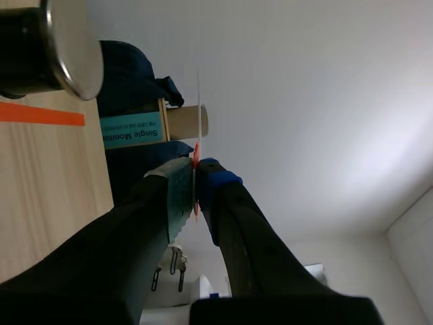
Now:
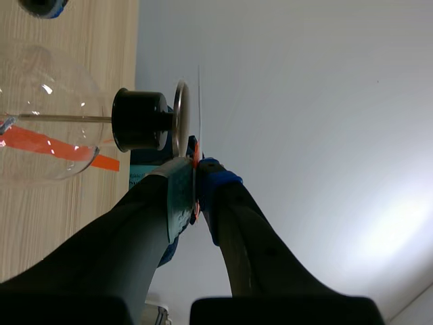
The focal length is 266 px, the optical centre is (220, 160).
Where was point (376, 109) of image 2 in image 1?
[369, 18]
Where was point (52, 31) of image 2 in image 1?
out of view
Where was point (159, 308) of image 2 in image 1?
[173, 248]
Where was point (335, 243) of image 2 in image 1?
[332, 168]
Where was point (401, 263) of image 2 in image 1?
[397, 178]
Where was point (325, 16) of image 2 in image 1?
out of view
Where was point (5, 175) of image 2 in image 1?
out of view
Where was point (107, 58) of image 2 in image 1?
out of view
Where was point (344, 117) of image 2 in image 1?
[333, 33]
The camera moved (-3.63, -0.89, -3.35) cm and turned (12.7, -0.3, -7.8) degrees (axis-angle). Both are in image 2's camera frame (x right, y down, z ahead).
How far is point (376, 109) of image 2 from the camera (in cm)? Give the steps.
Same point in image 1: (369, 18)
Lens distortion: small
Corrected for the turn = (369, 18) rotated by (-12.7, 0.3, 7.8) degrees = (372, 106)
Disparity in x = 372 − 376 = -4 px, too small to triangulate
Depth ≈ 98.3 cm
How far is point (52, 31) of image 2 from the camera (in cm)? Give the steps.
Same point in image 1: out of view, so can't triangulate
Depth ≈ 27.7 cm
